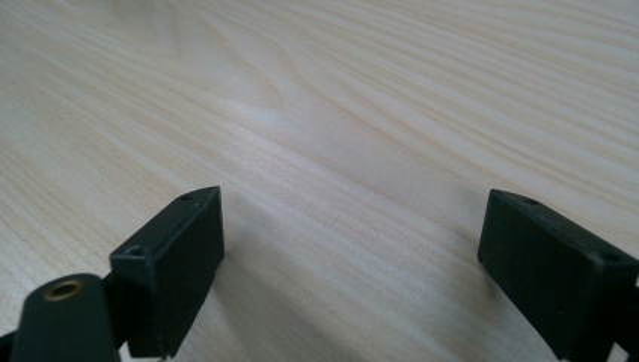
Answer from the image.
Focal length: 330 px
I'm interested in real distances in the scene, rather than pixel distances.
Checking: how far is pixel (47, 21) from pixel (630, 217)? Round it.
0.26 m
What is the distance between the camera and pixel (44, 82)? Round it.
0.14 m
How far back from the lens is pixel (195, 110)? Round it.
0.13 m
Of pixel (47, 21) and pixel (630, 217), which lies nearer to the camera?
pixel (630, 217)
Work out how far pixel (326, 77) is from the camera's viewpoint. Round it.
0.14 m
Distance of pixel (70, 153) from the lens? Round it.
0.12 m
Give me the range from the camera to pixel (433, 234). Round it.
0.11 m
